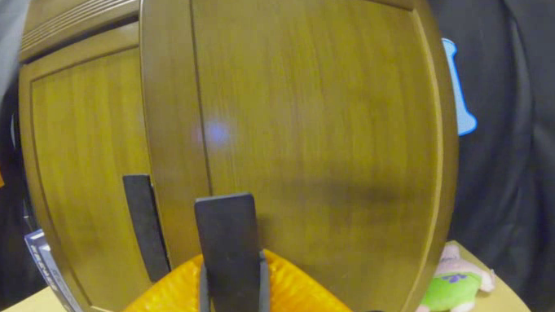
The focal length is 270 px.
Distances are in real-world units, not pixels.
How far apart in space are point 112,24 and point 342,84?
0.834 ft

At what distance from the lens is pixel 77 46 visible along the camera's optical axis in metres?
0.217

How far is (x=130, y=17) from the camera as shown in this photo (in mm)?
211

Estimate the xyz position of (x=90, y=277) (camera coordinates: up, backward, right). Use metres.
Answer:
(-0.221, -0.286, -0.275)

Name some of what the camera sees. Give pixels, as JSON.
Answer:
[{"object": "plush toy", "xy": [455, 287]}]

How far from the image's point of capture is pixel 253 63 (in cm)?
16.5

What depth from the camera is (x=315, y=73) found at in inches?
7.18

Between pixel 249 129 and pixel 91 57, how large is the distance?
223mm

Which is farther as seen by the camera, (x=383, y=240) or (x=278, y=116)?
(x=383, y=240)

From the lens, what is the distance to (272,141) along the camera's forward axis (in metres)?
0.178

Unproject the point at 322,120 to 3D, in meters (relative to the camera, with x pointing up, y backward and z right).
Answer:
(0.029, -0.190, 0.034)

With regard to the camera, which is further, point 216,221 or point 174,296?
point 216,221

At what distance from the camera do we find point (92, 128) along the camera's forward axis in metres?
0.237

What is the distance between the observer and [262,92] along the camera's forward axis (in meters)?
0.170

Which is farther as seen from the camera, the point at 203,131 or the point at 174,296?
the point at 203,131

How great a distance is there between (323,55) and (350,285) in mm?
241

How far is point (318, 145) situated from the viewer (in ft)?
0.629

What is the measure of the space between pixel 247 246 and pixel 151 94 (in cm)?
11.2
